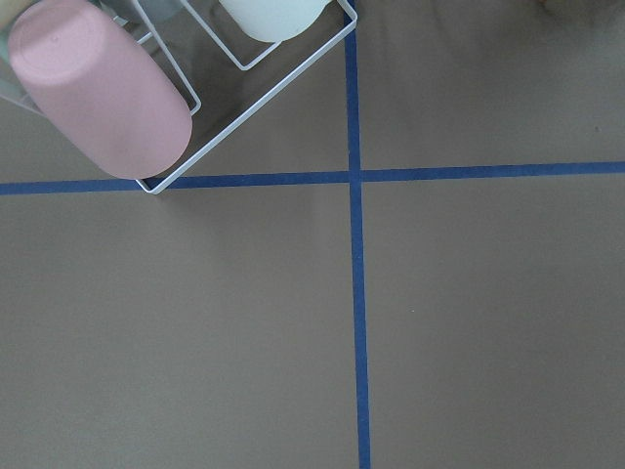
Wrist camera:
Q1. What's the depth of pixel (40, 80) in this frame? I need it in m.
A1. 0.23

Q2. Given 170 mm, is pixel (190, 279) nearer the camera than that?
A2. Nope.

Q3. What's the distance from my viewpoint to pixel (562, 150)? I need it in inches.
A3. 15

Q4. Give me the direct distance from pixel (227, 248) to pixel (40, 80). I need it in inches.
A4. 8

